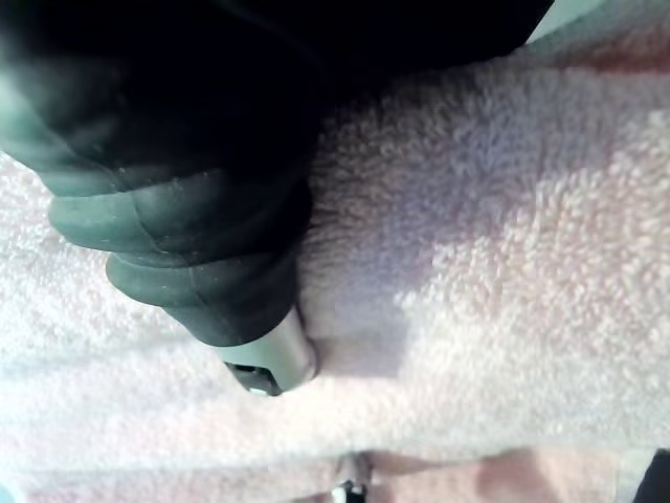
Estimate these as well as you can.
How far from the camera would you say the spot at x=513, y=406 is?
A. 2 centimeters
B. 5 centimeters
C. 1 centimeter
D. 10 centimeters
D. 10 centimeters
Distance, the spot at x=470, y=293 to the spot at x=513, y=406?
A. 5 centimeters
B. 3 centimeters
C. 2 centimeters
A. 5 centimeters
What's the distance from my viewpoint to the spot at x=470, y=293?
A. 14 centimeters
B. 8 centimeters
B. 8 centimeters
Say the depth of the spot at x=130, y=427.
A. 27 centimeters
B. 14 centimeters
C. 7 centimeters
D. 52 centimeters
B. 14 centimeters
